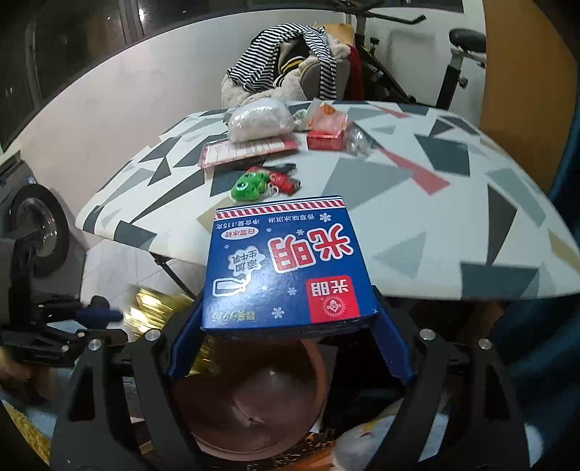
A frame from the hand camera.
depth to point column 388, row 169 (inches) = 10.6
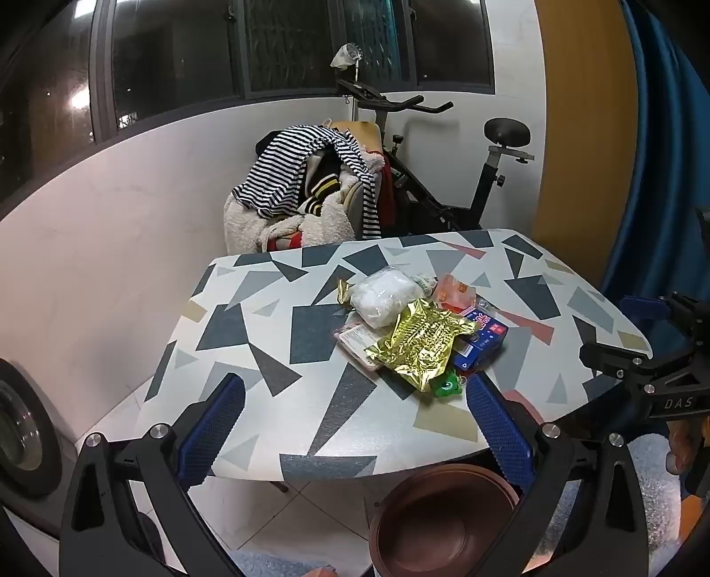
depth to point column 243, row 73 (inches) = 38.3
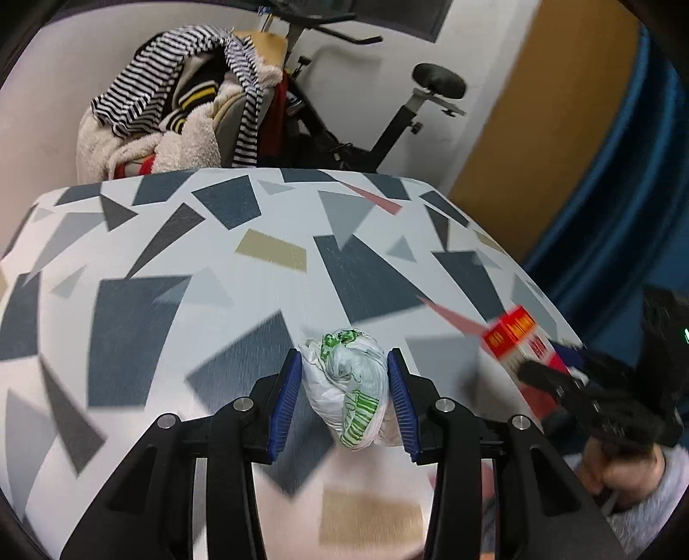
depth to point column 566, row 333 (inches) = 14.5
